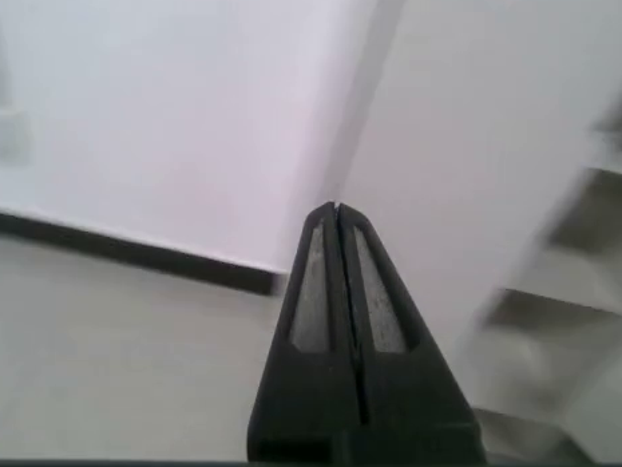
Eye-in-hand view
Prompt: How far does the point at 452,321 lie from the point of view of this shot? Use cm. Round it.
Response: 65 cm

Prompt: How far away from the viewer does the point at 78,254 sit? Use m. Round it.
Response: 0.95 m

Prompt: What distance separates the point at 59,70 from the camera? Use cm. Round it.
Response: 73 cm

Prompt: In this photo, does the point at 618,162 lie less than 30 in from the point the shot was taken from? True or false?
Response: true

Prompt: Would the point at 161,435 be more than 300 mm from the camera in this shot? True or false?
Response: true

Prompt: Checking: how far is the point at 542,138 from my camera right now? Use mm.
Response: 457 mm

